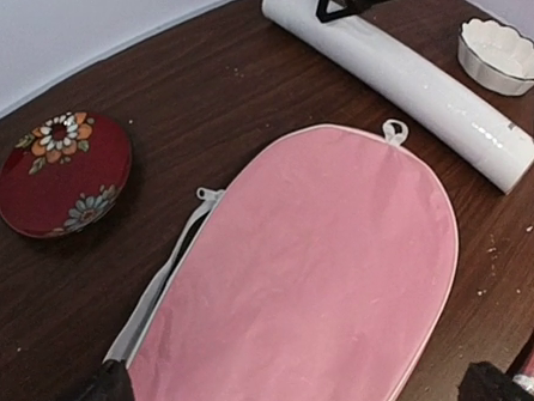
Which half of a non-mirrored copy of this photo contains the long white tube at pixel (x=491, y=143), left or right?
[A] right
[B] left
[A]
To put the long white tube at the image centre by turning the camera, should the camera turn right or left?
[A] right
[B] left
[A]
